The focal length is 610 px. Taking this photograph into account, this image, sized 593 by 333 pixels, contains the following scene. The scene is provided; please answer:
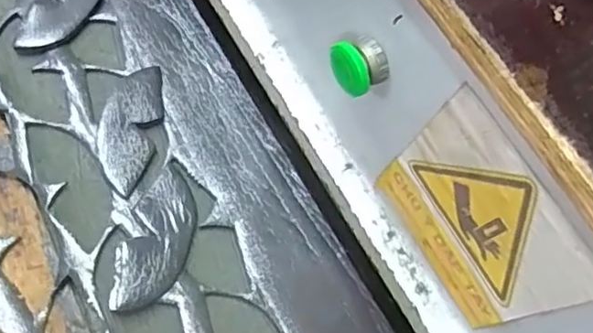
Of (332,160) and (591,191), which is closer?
(591,191)

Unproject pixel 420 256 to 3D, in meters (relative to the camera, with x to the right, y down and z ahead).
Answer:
(0.095, 0.070, 0.502)

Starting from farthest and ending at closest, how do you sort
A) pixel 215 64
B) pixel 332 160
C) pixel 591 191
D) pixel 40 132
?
pixel 215 64, pixel 40 132, pixel 332 160, pixel 591 191

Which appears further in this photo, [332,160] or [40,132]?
[40,132]

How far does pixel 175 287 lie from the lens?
551 mm

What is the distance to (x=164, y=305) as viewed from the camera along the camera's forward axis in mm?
544

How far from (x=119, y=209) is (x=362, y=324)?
0.801 ft

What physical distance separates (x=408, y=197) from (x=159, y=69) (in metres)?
0.30

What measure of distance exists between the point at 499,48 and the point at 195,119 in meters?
0.36

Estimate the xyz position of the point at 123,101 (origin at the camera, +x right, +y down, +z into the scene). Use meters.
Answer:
(-0.175, -0.065, 0.599)

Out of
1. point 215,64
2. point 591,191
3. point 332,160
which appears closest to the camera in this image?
point 591,191

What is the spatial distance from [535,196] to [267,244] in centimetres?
29.3

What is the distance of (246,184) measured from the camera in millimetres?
601

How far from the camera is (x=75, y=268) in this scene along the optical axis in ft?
1.76

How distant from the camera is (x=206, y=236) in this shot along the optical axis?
0.58 m

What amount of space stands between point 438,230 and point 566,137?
0.540 ft

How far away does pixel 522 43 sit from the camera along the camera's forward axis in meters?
0.32

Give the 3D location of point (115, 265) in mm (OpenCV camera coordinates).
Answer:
(-160, 88, 537)

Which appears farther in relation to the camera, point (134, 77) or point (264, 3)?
point (134, 77)

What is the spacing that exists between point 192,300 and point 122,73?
0.24 m

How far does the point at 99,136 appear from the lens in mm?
577

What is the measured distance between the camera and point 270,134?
629mm

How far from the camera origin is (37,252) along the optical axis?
55.4 cm
